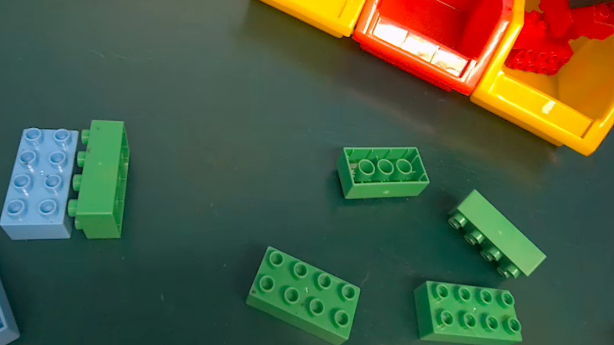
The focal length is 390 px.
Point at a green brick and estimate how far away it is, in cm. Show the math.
Pixel: (308, 298)
Edges: (256, 274), (354, 319)
Span in pixels = √((354 − 256)² + (319 − 274)²) = 108 px
Physical span ≈ 6.2 cm
Distance from the camera = focal length × physical span ÷ span in pixels = 390 × 6.2 ÷ 108 = 22.4 cm
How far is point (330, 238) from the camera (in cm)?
28.0
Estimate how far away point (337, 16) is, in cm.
34.8
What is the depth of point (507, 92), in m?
0.346
